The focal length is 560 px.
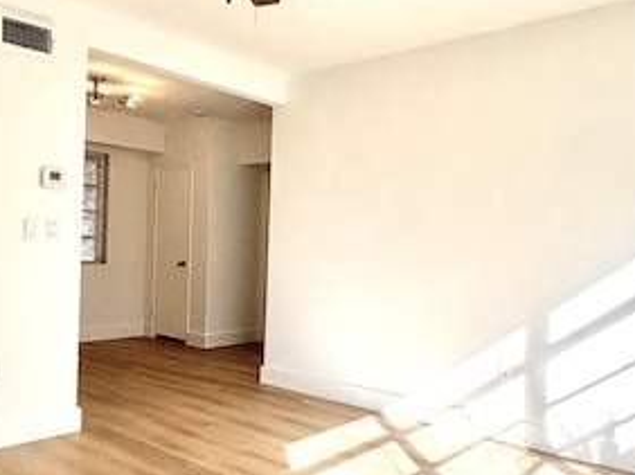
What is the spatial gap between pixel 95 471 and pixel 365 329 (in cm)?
191

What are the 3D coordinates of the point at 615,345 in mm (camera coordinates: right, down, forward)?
(1654, 599, 2809)

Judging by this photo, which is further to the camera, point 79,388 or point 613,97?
point 79,388

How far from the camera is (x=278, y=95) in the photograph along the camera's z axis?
15.7 ft

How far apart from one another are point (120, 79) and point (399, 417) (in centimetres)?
376

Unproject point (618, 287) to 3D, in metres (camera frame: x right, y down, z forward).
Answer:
(1.67, 0.28, 2.82)

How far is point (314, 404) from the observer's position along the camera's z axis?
4.22 metres

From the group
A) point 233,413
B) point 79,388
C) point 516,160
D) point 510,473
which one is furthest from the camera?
point 79,388

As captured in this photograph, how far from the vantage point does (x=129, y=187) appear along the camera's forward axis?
730 cm

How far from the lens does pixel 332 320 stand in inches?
173

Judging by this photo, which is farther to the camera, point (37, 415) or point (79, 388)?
point (79, 388)

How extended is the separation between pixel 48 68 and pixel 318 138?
1.82m

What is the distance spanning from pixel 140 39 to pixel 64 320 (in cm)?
187

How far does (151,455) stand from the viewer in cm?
325

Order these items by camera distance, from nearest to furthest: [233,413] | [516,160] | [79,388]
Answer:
[516,160], [233,413], [79,388]

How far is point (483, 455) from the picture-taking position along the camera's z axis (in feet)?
9.97

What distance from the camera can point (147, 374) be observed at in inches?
207

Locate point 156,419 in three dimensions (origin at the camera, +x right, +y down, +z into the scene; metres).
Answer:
(-1.01, 1.22, 3.92)

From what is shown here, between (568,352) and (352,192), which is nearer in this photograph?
(568,352)

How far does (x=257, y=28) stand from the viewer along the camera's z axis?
387cm

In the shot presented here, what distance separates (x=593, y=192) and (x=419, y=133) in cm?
131

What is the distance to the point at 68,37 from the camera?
3717 millimetres

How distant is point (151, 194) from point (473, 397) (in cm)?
514
